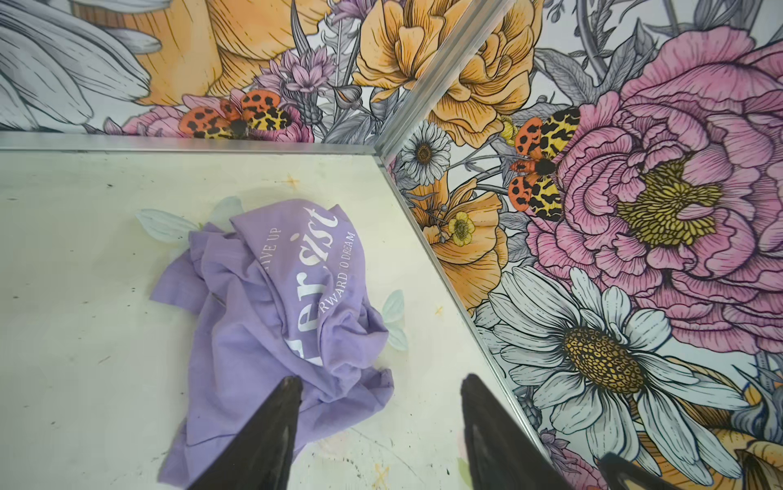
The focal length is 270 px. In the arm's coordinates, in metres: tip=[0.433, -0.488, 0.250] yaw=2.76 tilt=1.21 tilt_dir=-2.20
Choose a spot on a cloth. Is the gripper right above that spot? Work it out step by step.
Cloth: at (270, 283)
Spot straight below the gripper: (239, 444)
Offset right in the image ≈ -0.022 m (as if seen from straight overhead; perspective puts the point's pixel right of the landing spot)
Offset up in the image ≈ 0.104 m
Image right, in the arm's axes = (cos(yaw), sin(yaw)) = (cos(2.76), sin(2.76)) = (-0.928, 0.372)
Image up, in the arm's axes = (-sin(yaw), cos(yaw)) = (-0.372, -0.928)
Move = offset right × image right + offset up × image up = -0.022 × (-0.928, 0.372) + 0.104 × (-0.372, -0.928) = (-0.018, -0.105) m
New position = tip + move = (0.433, -0.488) + (-0.018, -0.105) = (0.415, -0.593) m
Distance to move = √((-0.018)² + (-0.105)²) = 0.107 m
Lined up (within 0.02 m)? 0.107 ≥ 0.02, so no
